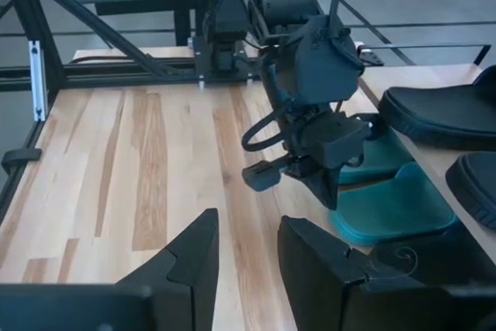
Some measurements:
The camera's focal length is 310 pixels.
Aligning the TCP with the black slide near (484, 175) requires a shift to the right.
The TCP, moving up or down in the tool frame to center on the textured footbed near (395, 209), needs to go 0.151 metres down.
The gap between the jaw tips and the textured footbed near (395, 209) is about 0.400 metres.
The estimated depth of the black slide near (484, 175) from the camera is 0.263 metres.
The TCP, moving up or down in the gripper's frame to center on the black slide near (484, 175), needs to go 0.044 metres down.
